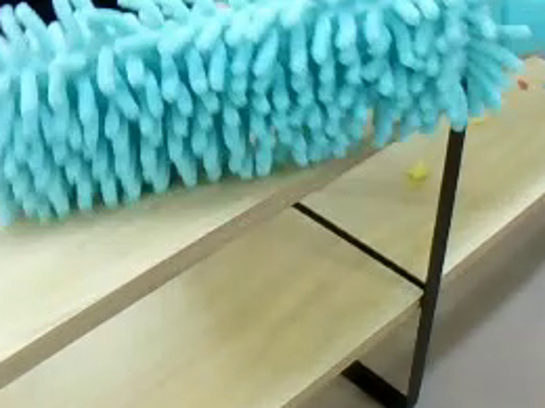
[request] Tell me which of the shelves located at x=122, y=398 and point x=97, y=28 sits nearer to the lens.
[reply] Point x=97, y=28
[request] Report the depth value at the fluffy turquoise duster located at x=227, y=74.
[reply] 12.9 in
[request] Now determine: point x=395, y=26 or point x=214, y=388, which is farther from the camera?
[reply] Point x=214, y=388
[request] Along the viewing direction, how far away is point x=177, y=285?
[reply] 22.6 in
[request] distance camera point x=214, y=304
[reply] 22.0 in
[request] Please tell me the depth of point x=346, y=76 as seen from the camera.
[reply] 13.3 in
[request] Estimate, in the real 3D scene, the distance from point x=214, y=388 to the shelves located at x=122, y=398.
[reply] 2.5 in
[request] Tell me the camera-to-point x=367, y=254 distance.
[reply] 23.6 in
